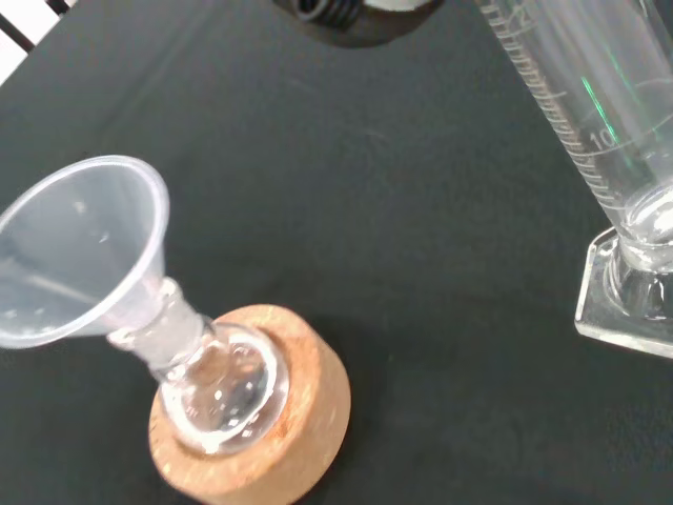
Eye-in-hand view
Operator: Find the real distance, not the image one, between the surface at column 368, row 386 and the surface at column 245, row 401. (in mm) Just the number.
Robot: 56
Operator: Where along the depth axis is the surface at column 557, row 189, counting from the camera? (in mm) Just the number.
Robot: 288
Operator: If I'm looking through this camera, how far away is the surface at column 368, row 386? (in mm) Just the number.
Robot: 271
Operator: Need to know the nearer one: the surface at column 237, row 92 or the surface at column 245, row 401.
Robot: surface at column 245, row 401
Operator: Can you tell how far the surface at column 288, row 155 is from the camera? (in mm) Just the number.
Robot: 389
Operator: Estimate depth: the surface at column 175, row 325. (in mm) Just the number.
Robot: 218
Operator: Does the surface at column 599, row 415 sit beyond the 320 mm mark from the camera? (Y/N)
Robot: N
